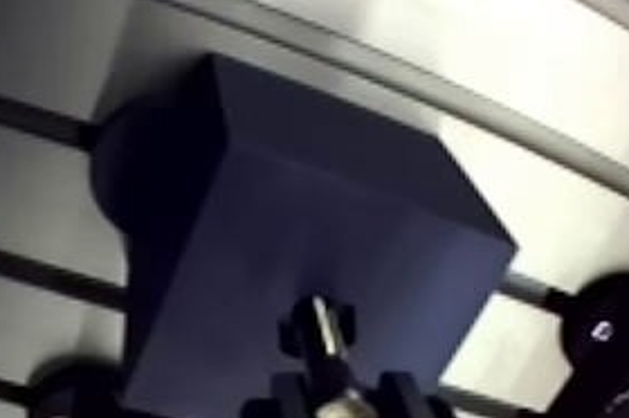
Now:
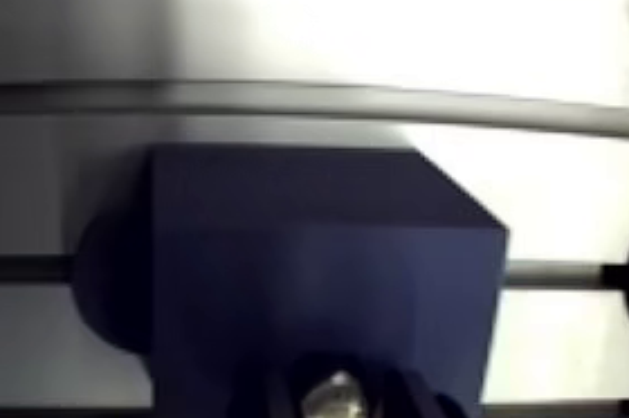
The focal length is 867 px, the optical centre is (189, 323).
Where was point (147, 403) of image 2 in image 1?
[121, 281]
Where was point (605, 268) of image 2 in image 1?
[552, 292]
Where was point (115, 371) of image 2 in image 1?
[99, 242]
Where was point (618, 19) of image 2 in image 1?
out of view
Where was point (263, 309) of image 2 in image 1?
[290, 242]
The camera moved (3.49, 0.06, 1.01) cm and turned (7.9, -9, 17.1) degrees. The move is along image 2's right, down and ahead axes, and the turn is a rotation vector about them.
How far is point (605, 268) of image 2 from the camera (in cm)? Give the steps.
Same point in image 1: (552, 292)
Lens distortion: too large to triangulate
Depth by eye ≈ 25.8 cm
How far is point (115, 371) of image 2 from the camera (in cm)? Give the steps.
Same point in image 1: (99, 242)
Lens distortion: small
Corrected for the turn = (99, 242) rotated by (-7.9, 9, -17.1) degrees = (232, 370)
Disparity in x = 232 − 115 = 117 px
Pixels from centre = 232 − 189 = 43 px
Depth = (focal length × move right − pixels from centre × move ahead) ÷ disparity = (867 × 3.49 − 43 × 1.01) ÷ 117 = (3025.83 − 43.43) ÷ 117 = 2982.4 ÷ 117 = 25.5 cm
